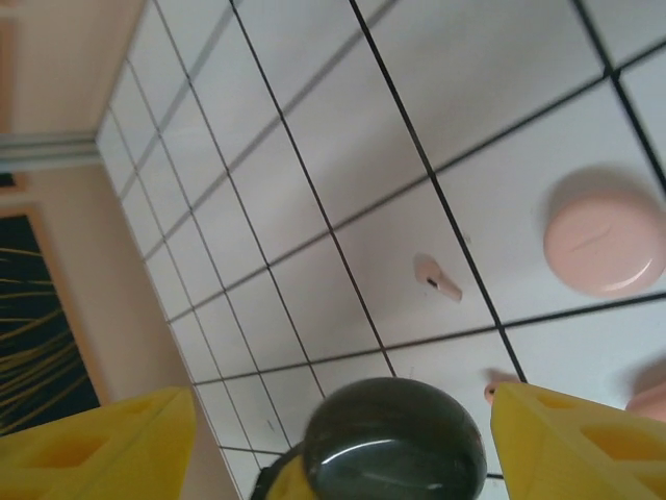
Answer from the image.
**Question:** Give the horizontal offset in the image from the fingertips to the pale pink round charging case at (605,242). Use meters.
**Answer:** right: 0.116 metres

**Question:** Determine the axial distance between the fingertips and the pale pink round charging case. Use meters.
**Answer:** around 0.094 metres

